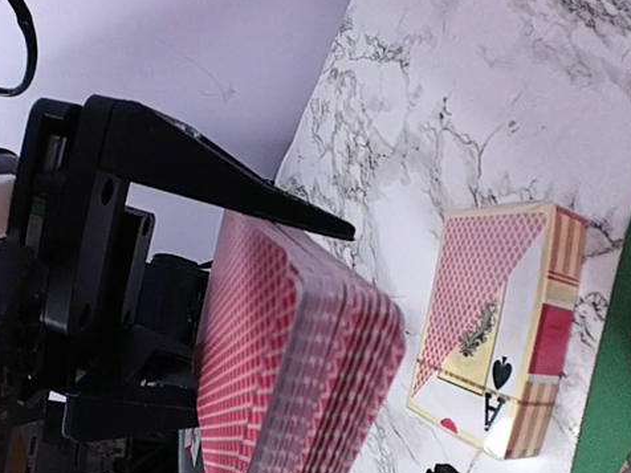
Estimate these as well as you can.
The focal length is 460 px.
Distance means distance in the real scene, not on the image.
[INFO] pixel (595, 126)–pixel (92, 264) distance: 0.185 m
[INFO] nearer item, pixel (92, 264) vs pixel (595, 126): pixel (92, 264)
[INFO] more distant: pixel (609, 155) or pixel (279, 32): pixel (279, 32)
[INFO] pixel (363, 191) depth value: 0.327 m
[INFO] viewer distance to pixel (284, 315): 0.075 m
